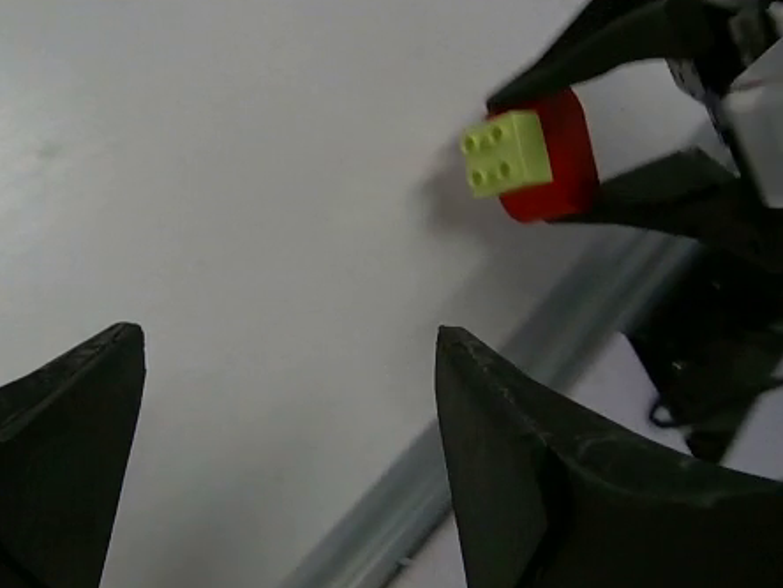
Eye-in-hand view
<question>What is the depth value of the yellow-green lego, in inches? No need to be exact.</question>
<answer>12</answer>
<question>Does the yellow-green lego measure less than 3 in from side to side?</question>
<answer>yes</answer>
